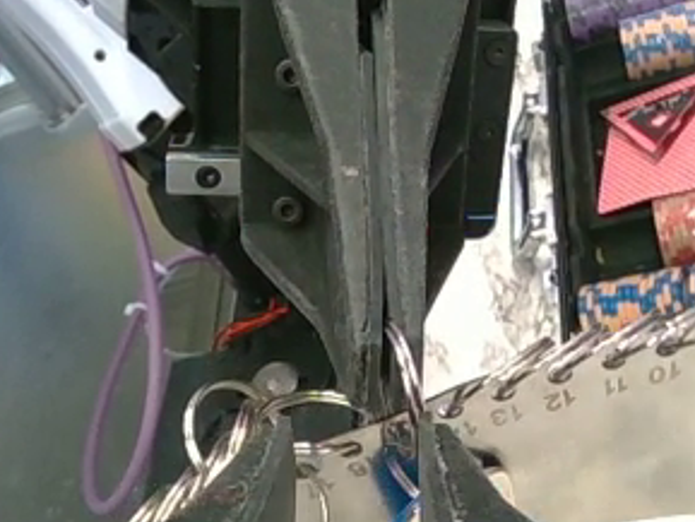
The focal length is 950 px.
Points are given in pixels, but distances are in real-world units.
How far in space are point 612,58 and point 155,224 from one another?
1.089ft

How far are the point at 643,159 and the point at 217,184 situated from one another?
0.330 metres

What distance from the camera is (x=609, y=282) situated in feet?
1.409

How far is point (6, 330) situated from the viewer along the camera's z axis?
0.677 meters

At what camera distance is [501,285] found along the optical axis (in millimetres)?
514

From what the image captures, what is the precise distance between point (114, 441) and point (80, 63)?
225mm

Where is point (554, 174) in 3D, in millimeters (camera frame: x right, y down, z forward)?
(109, -45, 497)

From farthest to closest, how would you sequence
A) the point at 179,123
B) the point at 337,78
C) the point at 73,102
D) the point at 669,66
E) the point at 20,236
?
the point at 73,102 → the point at 20,236 → the point at 669,66 → the point at 179,123 → the point at 337,78

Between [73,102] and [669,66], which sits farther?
[73,102]

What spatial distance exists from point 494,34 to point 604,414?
88mm

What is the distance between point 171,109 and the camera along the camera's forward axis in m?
0.458

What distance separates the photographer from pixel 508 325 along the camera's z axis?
1.628 ft

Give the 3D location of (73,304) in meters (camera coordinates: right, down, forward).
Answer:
(-0.189, 0.031, 0.662)

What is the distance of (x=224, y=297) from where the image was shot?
0.605 metres

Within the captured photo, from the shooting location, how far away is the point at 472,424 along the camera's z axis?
0.167 metres

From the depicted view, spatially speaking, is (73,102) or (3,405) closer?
(3,405)

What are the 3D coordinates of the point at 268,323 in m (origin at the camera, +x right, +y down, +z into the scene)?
(-0.047, 0.038, 0.563)

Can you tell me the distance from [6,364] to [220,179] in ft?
1.580

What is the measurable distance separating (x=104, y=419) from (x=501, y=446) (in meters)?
0.447

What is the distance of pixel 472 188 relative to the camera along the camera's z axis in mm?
221

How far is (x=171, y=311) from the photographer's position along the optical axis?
0.616 m

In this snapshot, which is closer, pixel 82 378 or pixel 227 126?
pixel 227 126

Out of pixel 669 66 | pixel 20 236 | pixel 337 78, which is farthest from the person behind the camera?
pixel 20 236
